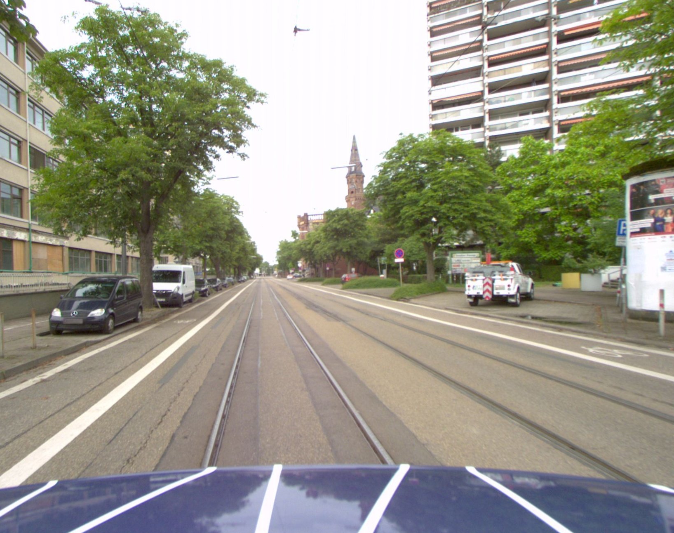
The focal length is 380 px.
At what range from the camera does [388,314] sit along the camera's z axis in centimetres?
1569

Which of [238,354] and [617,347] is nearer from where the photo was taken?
[238,354]

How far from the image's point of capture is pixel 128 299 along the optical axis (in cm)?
1195

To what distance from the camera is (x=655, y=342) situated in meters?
9.44

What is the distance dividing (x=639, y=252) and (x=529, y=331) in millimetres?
3359

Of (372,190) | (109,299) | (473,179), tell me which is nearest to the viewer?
(109,299)

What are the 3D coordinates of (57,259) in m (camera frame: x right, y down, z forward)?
(-25.42, -0.68, 30.60)

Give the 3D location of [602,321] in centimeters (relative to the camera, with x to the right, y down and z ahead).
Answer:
(791, 171, 1285)

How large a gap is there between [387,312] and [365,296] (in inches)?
402

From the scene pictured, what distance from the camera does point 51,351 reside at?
7871 mm

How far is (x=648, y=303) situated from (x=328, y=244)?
143 ft

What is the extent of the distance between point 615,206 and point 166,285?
19981 millimetres

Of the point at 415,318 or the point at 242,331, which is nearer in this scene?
the point at 242,331

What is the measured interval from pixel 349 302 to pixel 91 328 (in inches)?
568

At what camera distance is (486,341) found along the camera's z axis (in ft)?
31.4

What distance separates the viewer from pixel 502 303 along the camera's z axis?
1909 centimetres

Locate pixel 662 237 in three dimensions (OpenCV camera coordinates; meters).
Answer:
(8.07, -0.71, 11.00)

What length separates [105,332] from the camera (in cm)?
1001

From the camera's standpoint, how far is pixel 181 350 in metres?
8.13

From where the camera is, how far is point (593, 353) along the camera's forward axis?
8541 mm

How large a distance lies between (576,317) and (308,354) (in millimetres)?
10622

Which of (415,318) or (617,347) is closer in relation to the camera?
(617,347)

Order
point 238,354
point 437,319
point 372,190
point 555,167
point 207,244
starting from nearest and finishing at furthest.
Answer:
point 238,354, point 437,319, point 372,190, point 555,167, point 207,244
